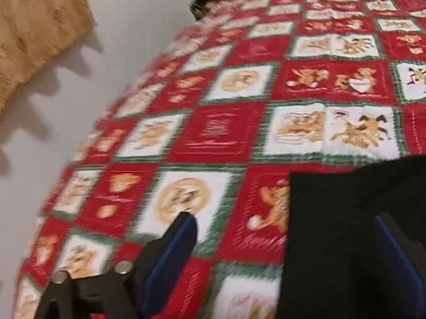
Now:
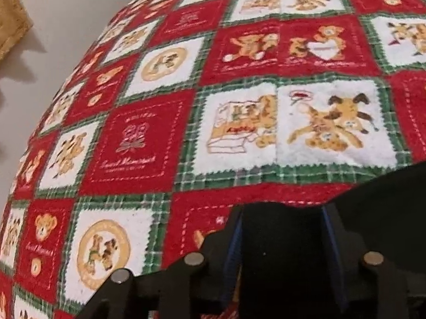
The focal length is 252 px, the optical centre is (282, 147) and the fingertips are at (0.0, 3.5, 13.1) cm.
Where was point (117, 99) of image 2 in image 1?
[200, 101]
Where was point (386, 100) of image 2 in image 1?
[398, 120]
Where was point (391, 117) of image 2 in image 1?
[400, 131]
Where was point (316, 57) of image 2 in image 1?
[354, 89]
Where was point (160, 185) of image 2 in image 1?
[239, 158]
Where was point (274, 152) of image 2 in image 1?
[321, 145]
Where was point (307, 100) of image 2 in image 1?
[345, 117]
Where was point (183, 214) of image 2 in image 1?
[254, 177]
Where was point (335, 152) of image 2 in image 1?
[360, 148]
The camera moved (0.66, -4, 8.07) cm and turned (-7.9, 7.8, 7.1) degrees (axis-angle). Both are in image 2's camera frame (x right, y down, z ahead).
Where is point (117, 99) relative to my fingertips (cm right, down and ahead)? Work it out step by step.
Same point in image 1: (200, 101)
Lens distortion: too large to triangulate
Depth by eye ≈ 21.7 cm
Right of the camera ≈ -17.1 cm
Down from the camera ≈ -5.0 cm
Offset = (right, down, depth) - fingertips = (-17.1, -5.0, 21.7) - (0.0, 3.5, 13.1) = (-17.1, -8.5, 8.6) cm
Between the fingers? no
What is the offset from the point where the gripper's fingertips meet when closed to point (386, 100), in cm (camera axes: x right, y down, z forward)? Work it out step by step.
Same point in image 1: (398, 120)
Lens distortion: too large to triangulate
Depth by eye ≈ 16.4 cm
Right of the camera ≈ 7.3 cm
Down from the camera ≈ -3.3 cm
Offset = (right, down, depth) - fingertips = (7.3, -3.3, 16.4) - (0.0, 3.5, 13.1) = (7.3, -6.8, 3.3) cm
Between the fingers? no
